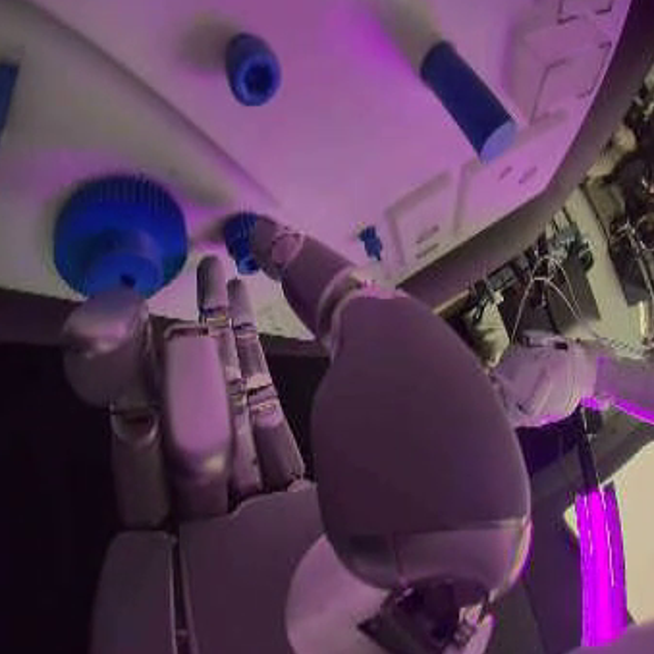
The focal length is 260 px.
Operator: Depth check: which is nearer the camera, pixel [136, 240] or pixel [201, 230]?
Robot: pixel [136, 240]
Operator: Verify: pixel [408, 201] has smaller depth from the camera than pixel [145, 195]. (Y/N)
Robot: N
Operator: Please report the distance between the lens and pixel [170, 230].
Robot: 9.5cm
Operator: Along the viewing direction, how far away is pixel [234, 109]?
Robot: 7.0cm
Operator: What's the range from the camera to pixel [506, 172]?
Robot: 18.3cm
